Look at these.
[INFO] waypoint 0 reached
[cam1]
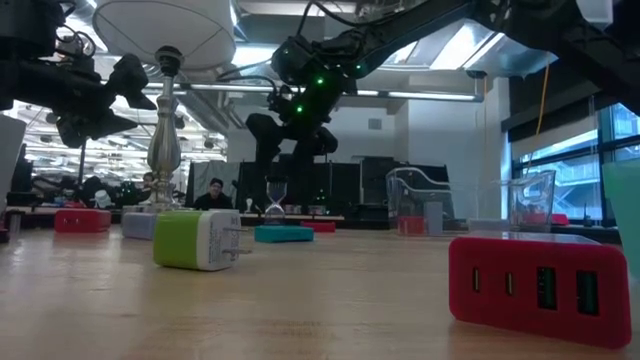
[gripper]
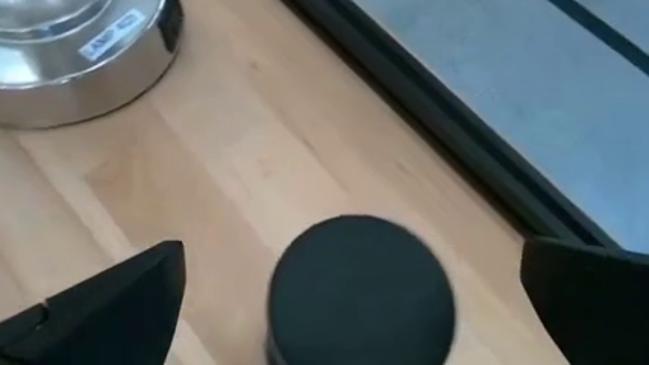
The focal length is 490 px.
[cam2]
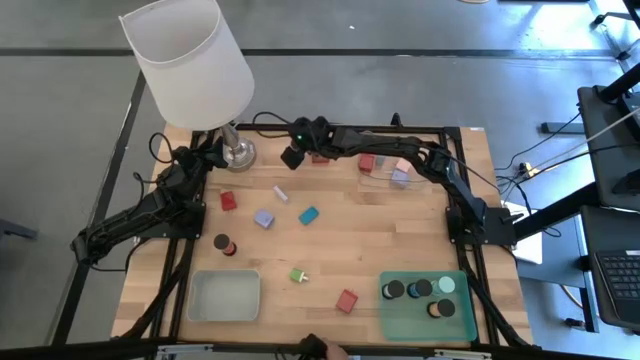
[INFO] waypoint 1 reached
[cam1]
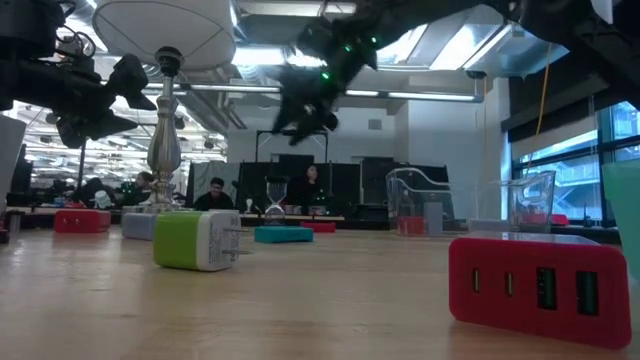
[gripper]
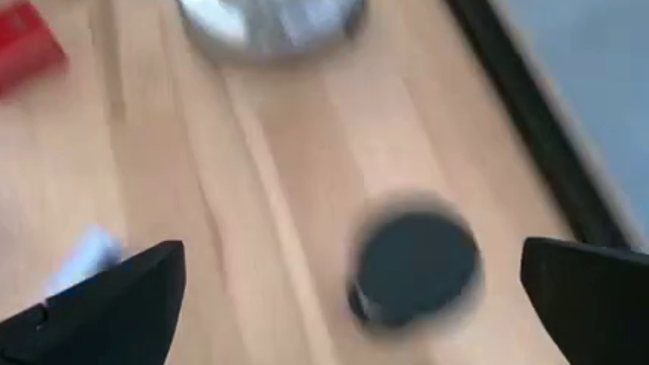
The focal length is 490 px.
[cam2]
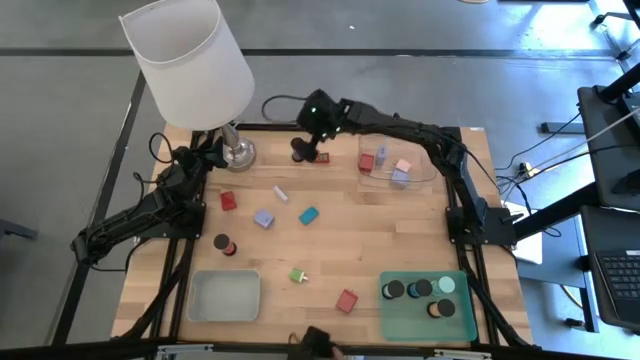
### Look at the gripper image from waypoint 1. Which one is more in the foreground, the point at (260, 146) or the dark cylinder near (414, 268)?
The dark cylinder near (414, 268)

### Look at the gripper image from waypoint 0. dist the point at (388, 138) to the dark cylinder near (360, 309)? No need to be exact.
Around 15 centimetres

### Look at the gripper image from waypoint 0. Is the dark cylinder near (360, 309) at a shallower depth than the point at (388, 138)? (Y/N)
Y

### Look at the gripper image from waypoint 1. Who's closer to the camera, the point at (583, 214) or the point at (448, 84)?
The point at (583, 214)

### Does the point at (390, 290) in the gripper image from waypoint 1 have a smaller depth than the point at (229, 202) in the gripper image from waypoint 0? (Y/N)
Y

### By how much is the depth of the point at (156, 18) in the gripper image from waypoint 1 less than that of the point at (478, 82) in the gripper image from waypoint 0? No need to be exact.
103 centimetres

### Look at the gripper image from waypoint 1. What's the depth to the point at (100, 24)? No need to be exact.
Around 34 centimetres

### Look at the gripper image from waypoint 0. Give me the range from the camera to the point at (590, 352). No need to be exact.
Around 9 centimetres

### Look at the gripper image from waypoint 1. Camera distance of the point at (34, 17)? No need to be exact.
Around 31 centimetres

